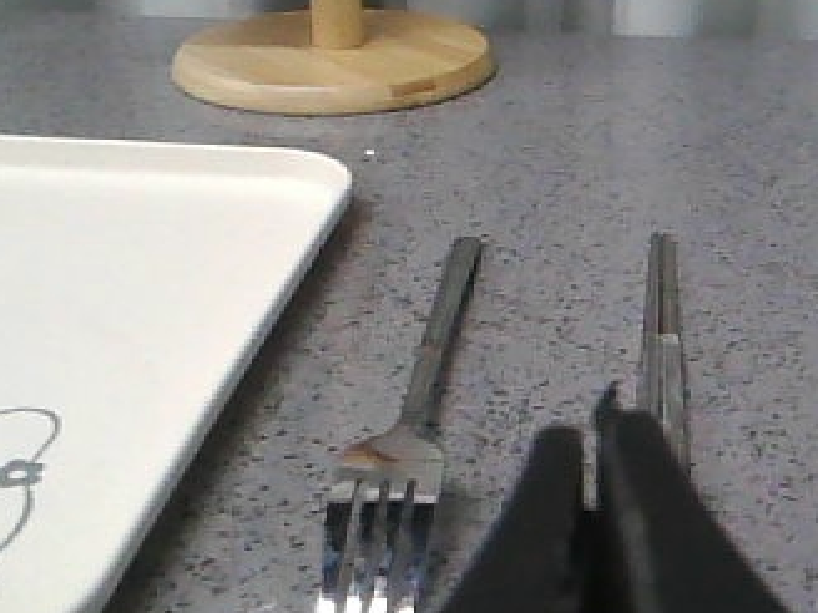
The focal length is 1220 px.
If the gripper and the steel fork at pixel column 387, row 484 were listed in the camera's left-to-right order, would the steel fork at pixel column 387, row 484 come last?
no
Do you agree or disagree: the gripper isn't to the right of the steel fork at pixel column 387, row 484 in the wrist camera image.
disagree
